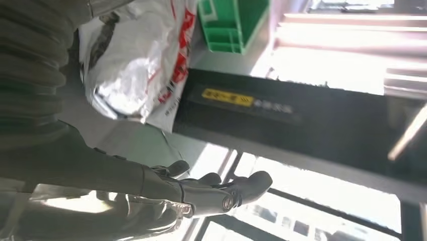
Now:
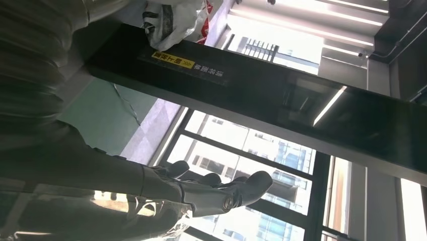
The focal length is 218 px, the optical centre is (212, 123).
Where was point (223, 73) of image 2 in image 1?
[292, 108]
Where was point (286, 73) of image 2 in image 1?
[381, 102]
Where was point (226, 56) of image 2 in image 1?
[291, 88]
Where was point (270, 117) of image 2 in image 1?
[372, 165]
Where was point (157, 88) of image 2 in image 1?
[208, 131]
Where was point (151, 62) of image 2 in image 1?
[202, 103]
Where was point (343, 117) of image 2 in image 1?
out of view
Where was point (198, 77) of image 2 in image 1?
[260, 116]
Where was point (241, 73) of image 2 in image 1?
[315, 106]
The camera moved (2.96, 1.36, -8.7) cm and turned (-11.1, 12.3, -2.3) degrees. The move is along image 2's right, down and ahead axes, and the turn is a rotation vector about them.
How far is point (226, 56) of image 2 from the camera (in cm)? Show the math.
Same point in image 1: (291, 88)
Lens distortion: small
With the camera's turn undone = (291, 88) rotated by (11.1, -12.3, 2.3) degrees = (246, 48)
Shift in x = 246 - 226 = 20 px
Pixels from centre = 246 - 212 = 34 px
Depth = (focal length · move right - pixels from centre · move ahead) / shift = (218 · 2.96 - 34 · (-8.7)) / 20 = (645.28 - (-295.8)) / 20 = 941.08 / 20 = 47.1 cm
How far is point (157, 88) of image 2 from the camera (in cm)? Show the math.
Same point in image 1: (208, 131)
Lens distortion: small
With the camera's turn undone = (208, 131) rotated by (11.1, -12.3, 2.3) degrees = (160, 87)
Shift in x = 160 - 157 = 3 px, too small to triangulate
Estimated depth ≈ 42.5 cm
